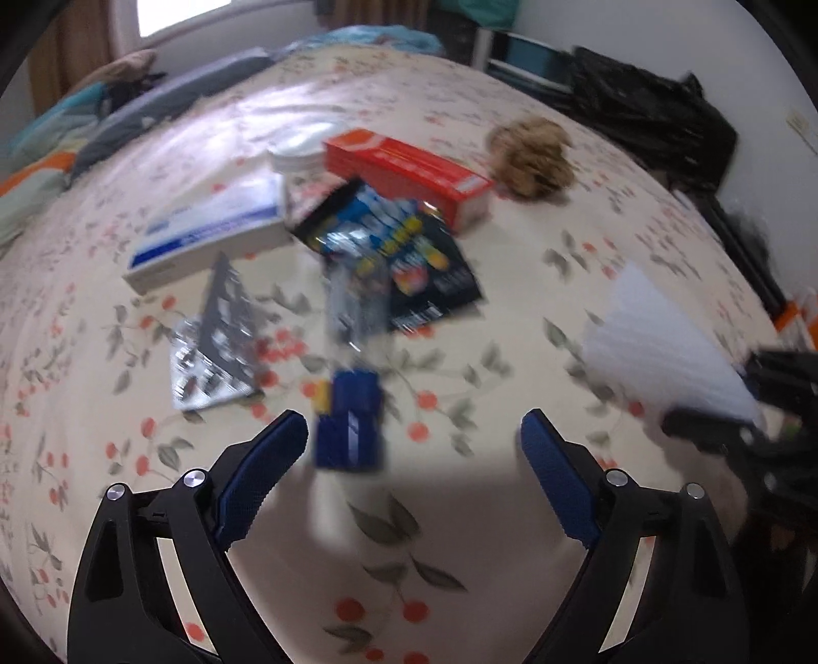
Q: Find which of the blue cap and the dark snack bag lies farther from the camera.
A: the dark snack bag
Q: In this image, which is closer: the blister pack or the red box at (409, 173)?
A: the blister pack
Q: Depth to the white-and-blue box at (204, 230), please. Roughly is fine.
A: 17 cm
